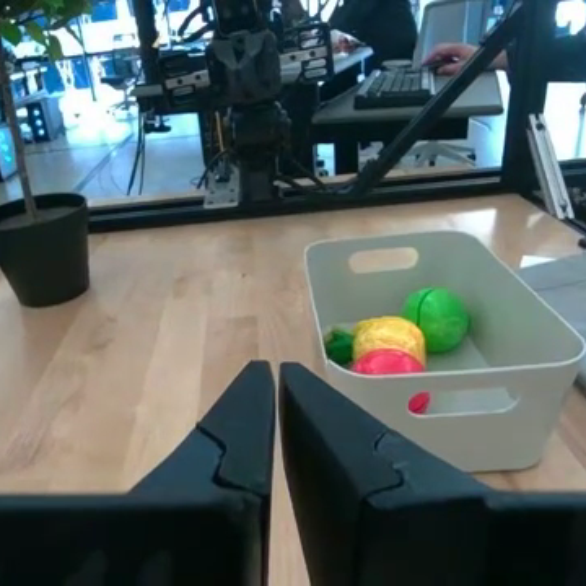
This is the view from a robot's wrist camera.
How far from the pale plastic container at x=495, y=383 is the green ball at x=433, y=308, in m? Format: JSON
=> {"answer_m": 0.136}
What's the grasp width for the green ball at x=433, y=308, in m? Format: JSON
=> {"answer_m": 0.037}
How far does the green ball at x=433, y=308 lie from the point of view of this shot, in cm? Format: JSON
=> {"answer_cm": 39.8}
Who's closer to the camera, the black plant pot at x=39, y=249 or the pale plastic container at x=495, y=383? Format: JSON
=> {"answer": "pale plastic container"}
